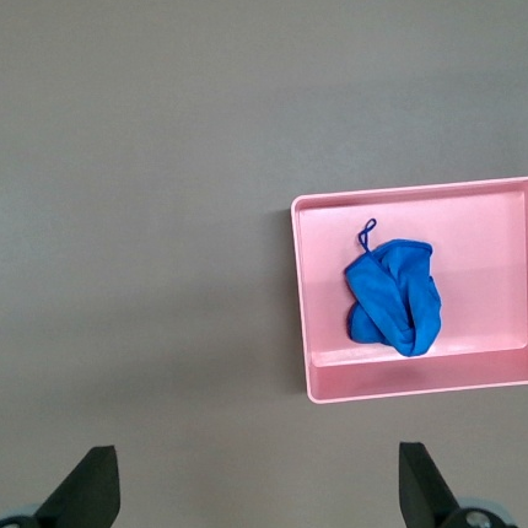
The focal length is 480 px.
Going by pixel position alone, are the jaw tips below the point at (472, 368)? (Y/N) Y
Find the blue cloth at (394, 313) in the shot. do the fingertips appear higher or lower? lower
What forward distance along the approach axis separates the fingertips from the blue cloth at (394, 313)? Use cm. 42.2 cm
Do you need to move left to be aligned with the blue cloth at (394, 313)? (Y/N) N
